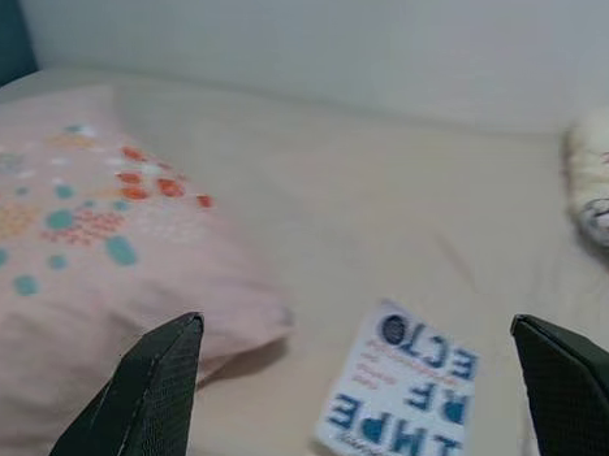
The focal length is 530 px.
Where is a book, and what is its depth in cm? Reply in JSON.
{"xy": [401, 407], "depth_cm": 55.0}
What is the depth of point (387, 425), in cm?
53.1
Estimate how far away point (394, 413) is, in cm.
54.3
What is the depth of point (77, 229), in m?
0.530
